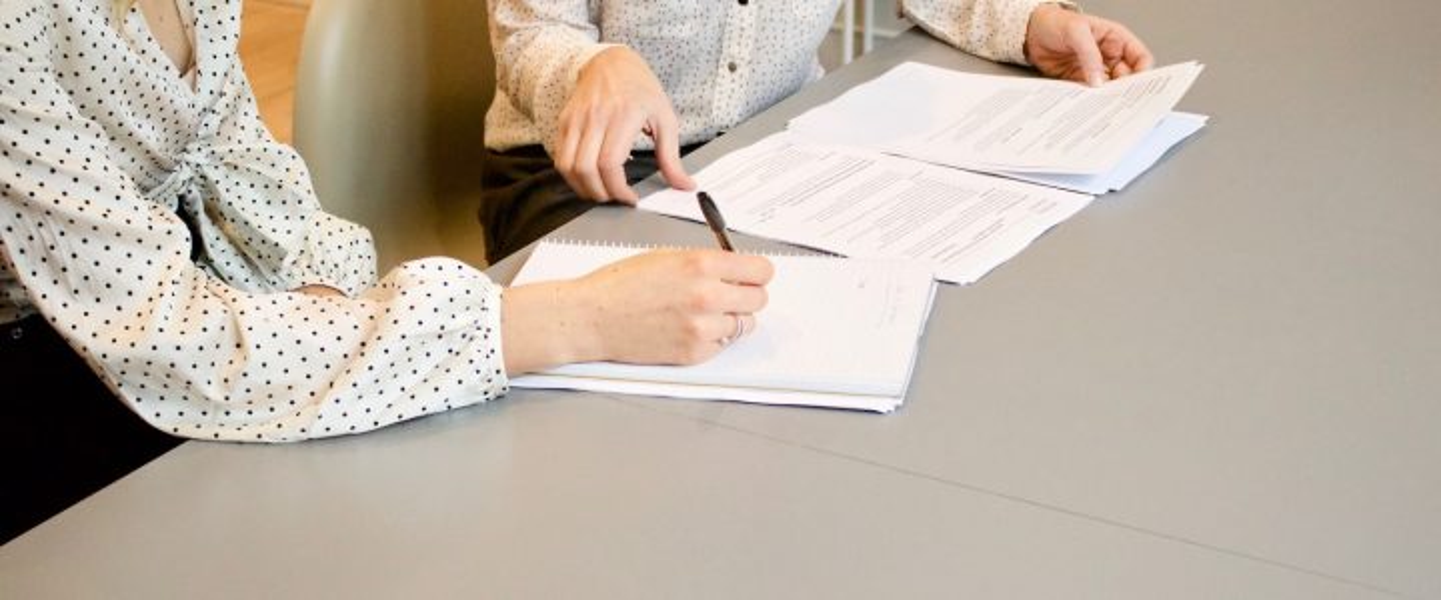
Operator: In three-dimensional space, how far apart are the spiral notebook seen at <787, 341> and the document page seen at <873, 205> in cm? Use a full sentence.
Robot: From the spiral notebook seen at <787, 341> to the document page seen at <873, 205> it is 19 centimeters.
